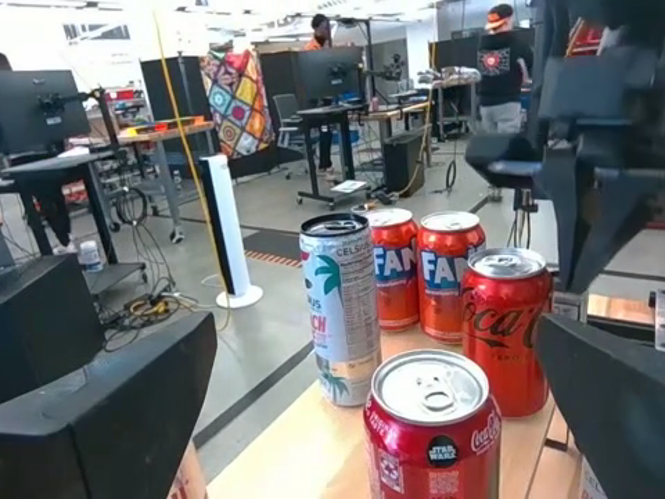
camera range to the spot at pixel (256, 182) - 5.7 metres
the spot at pixel (219, 29) camera range - 5.3 metres
distance camera to the spot at pixel (373, 111) - 4.8 metres
Distance (the spot at pixel (256, 182), the spot at pixel (297, 373)) - 3.9 metres
the spot at pixel (304, 315) or the spot at pixel (297, 373) farther away - the spot at pixel (304, 315)
